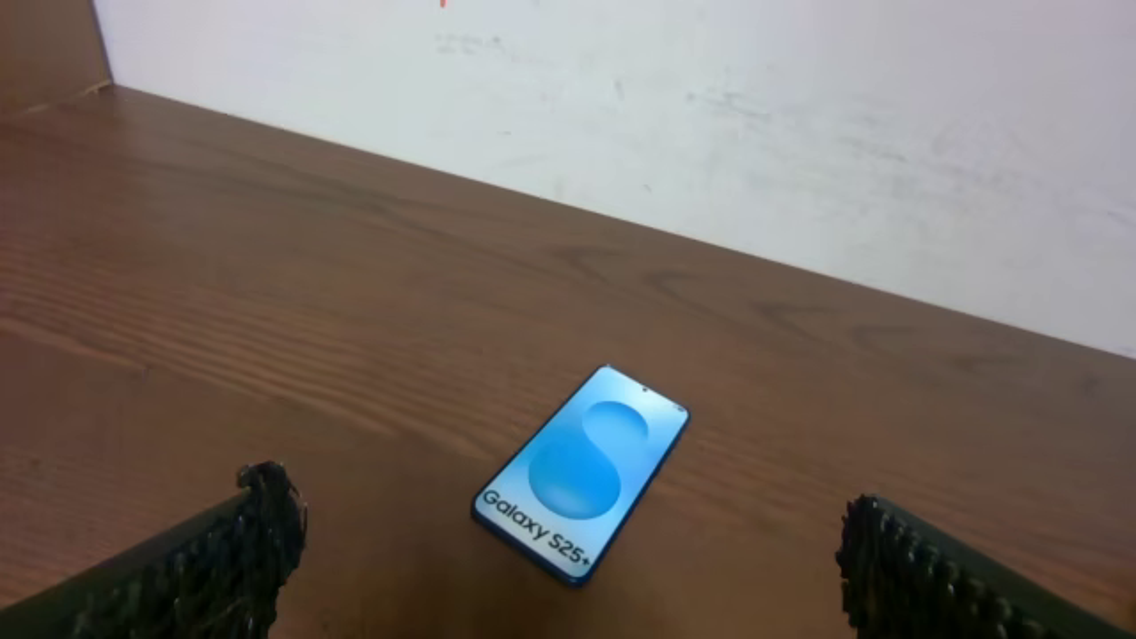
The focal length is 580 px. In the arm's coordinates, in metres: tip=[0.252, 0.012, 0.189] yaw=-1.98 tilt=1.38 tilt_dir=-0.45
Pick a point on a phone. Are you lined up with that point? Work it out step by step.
Phone: pixel (558, 499)
Spot straight below the gripper: below the picture
Offset right in the picture ≈ 0.035 m
Offset up in the picture ≈ 0.142 m
Picture right, in the arm's axes = (cos(yaw), sin(yaw)) = (cos(-1.98), sin(-1.98)) = (-0.398, -0.917)
Picture up, in the arm's axes = (-sin(yaw), cos(yaw)) = (0.917, -0.398)
Move = offset right × picture right + offset up × picture up = 0.035 × (-0.398, -0.917) + 0.142 × (0.917, -0.398) = (0.116, -0.089) m
New position = tip + move = (0.252, 0.012) + (0.116, -0.089) = (0.368, -0.077) m
Length of the move = √(0.116² + (-0.089)²) = 0.146 m
Lined up (within 0.02 m)? 0.146 ≥ 0.02, so no
